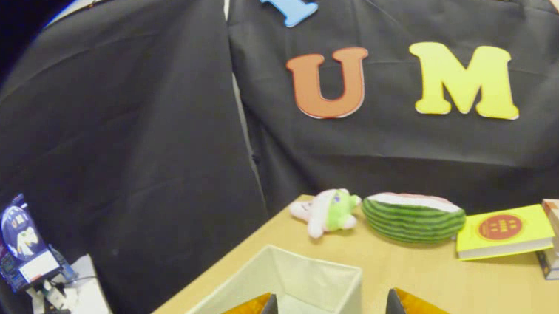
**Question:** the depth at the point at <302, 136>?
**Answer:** 97.3 cm

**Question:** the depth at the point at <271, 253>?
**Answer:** 41.7 cm

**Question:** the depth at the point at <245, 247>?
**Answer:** 73.9 cm

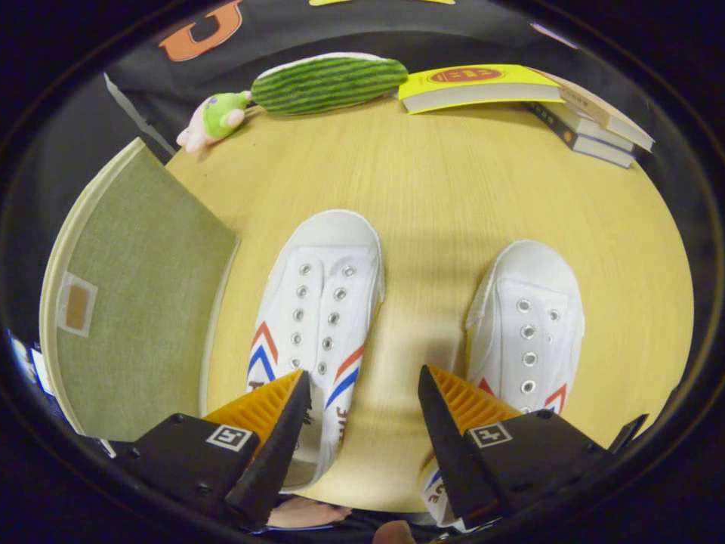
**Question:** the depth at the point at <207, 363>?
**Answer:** 20.0 cm

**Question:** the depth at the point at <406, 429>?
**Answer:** 14.4 cm

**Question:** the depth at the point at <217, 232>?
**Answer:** 21.8 cm

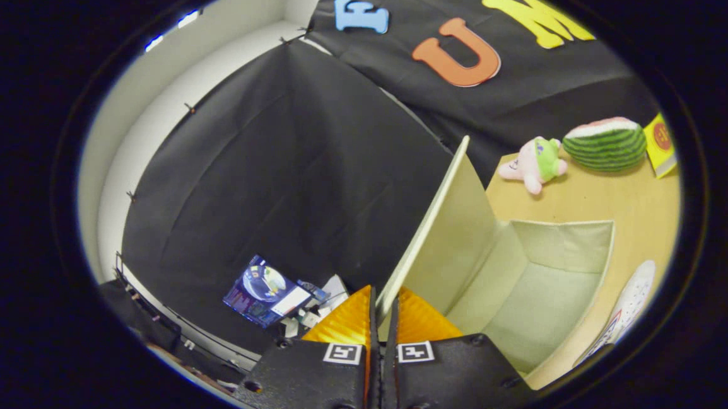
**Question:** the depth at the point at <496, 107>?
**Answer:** 56.6 cm

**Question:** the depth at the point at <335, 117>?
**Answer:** 81.4 cm

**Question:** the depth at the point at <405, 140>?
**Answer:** 89.5 cm

